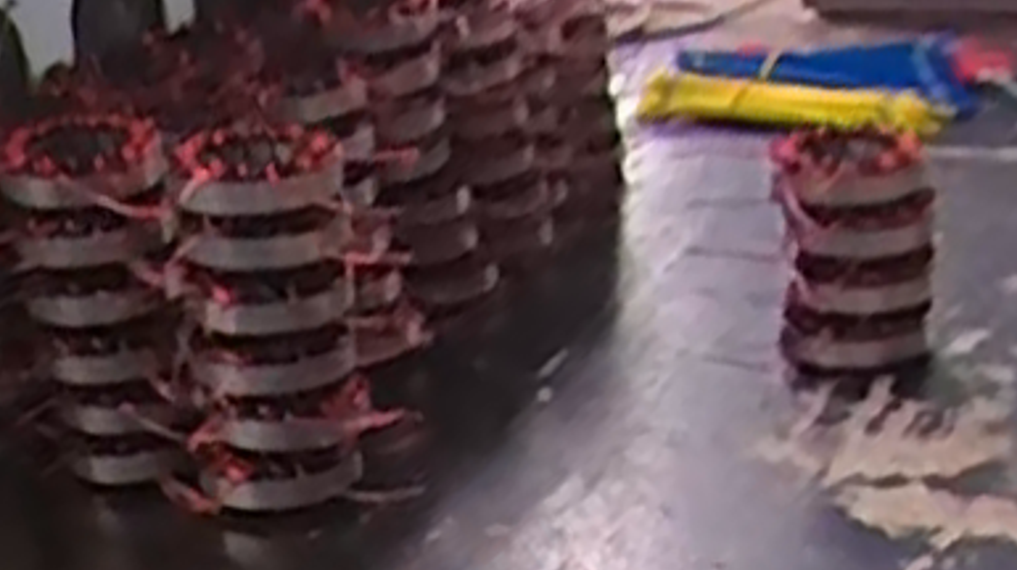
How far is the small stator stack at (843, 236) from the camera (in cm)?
101.5
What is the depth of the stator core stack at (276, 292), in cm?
88.8
